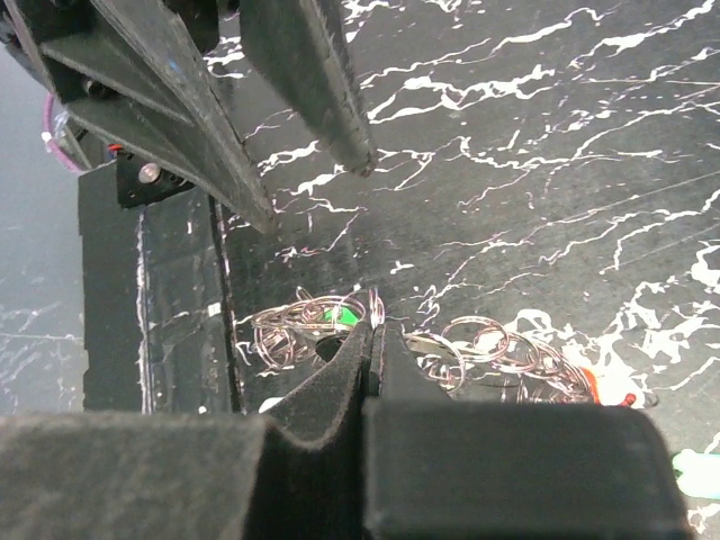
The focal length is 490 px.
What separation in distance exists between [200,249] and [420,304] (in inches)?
7.40

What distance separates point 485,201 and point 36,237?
396 millimetres

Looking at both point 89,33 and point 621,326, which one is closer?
point 89,33

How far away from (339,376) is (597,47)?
1.228 ft

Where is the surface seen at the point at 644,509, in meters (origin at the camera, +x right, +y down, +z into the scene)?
(0.017, 0.015, 0.028)

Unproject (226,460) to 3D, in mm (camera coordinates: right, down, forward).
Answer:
(-9, 13, 34)

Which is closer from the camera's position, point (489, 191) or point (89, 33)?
point (89, 33)

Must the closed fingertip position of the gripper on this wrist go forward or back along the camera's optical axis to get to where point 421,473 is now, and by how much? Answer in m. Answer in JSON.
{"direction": "back", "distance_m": 0.118}

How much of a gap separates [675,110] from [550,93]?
8.7cm

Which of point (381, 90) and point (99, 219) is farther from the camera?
point (99, 219)

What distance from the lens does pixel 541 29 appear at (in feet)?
1.247

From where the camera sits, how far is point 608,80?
348 millimetres

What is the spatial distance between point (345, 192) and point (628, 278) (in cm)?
21.0

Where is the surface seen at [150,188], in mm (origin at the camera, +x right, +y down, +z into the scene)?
(-179, -70, 435)

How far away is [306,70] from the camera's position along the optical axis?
0.526 ft

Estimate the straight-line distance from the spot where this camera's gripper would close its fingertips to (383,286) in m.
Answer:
0.196

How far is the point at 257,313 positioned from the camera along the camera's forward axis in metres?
0.366

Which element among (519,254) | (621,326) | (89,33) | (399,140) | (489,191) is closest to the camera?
(89,33)

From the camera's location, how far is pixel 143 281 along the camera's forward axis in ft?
1.337

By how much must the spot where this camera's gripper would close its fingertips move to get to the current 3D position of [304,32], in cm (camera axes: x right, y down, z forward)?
(-2.2, -9.2, 0.1)

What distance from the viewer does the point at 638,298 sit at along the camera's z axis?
290 millimetres

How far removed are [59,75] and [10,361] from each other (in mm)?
353

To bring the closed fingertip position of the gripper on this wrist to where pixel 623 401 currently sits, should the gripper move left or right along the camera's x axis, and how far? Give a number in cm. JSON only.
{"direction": "right", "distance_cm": 14.9}

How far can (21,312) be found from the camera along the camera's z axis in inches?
17.09

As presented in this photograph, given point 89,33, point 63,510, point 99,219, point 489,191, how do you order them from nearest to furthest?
point 63,510
point 89,33
point 489,191
point 99,219

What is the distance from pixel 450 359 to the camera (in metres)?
0.313

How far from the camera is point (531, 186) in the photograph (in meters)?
0.337
